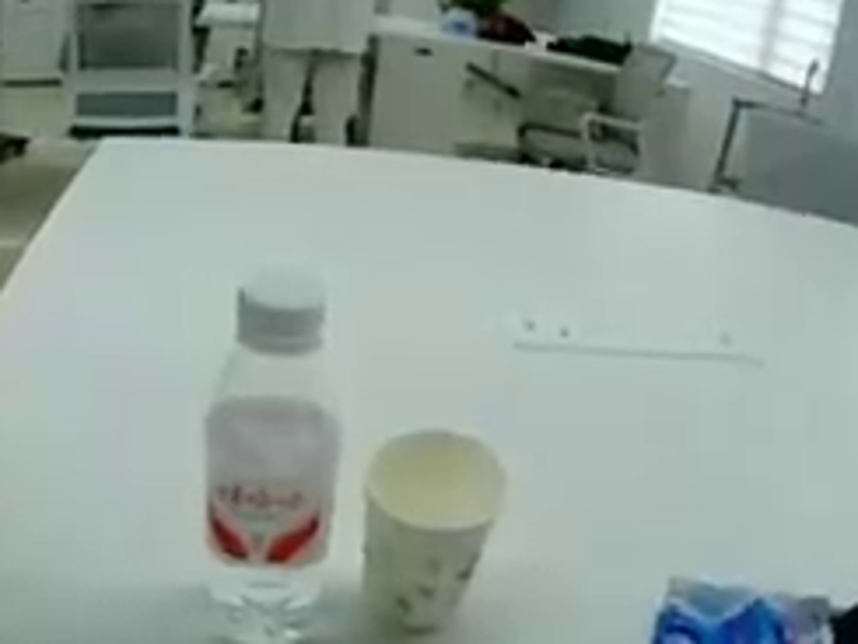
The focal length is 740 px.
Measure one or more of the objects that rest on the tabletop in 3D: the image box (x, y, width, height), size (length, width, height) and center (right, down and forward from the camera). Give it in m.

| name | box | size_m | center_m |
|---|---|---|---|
| paper cup | [364, 430, 140, 200] | [0.065, 0.061, 0.081] | [-0.002, 0.108, 0.353] |

